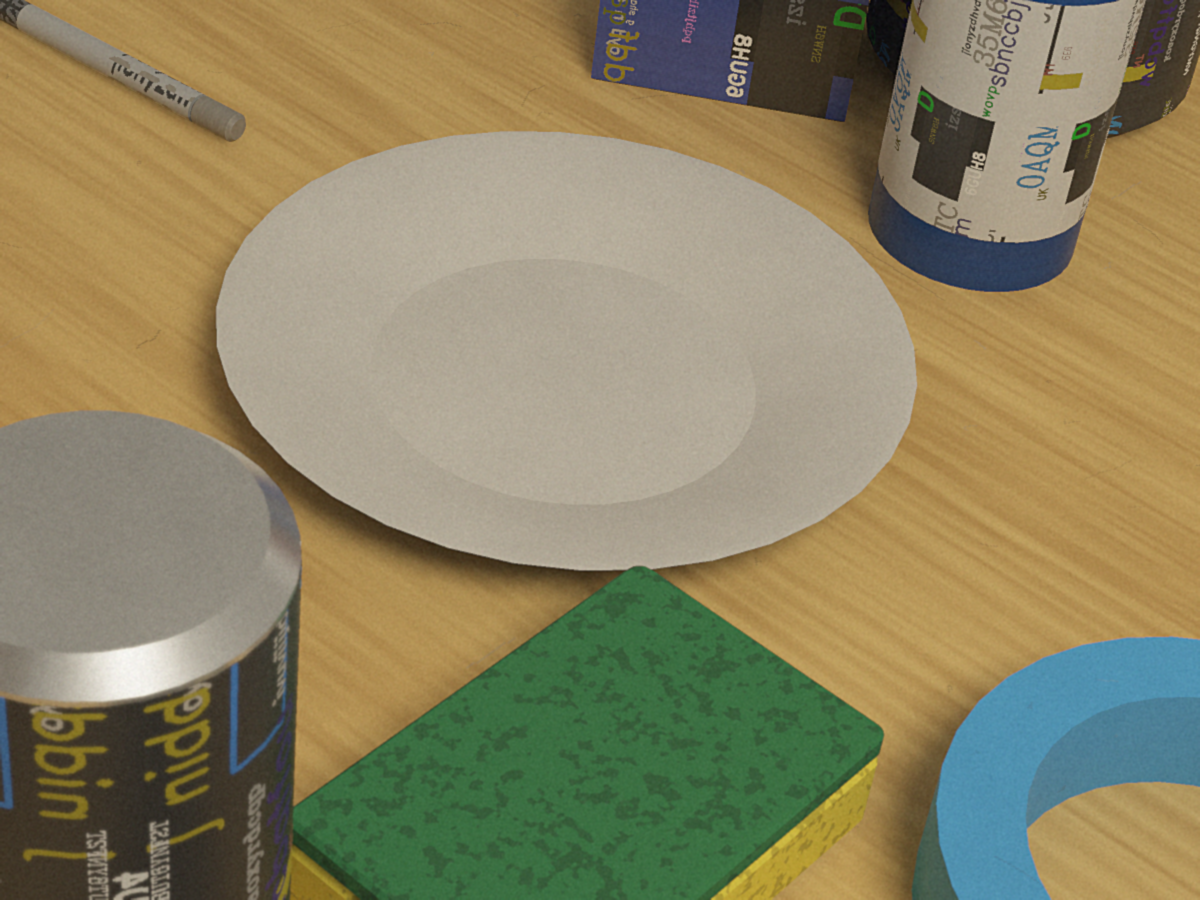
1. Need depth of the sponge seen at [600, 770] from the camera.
43.6 cm
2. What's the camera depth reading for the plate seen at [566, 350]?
55.9 cm
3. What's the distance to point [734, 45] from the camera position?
63.9 cm
